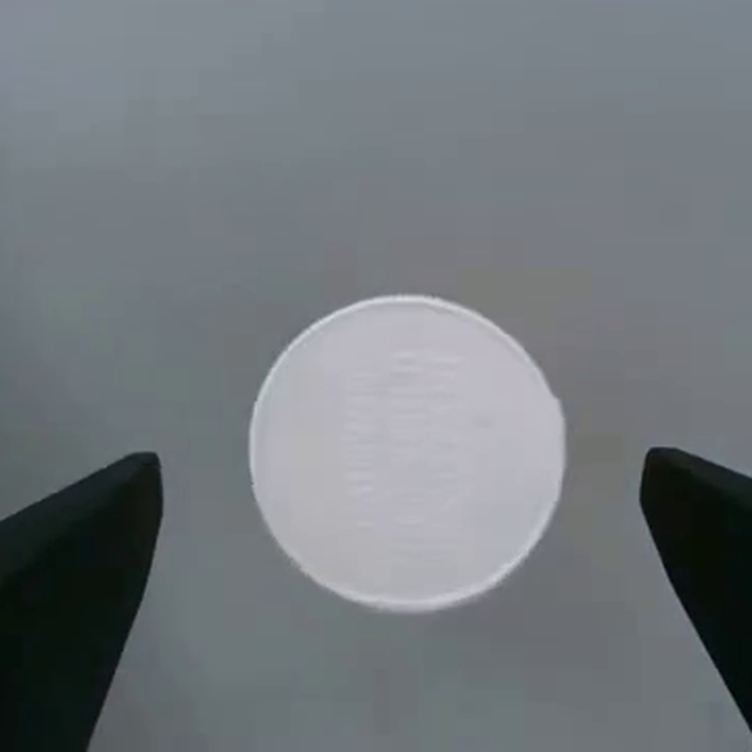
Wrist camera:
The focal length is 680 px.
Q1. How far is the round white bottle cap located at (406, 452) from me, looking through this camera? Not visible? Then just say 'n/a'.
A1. About 9.4 cm.

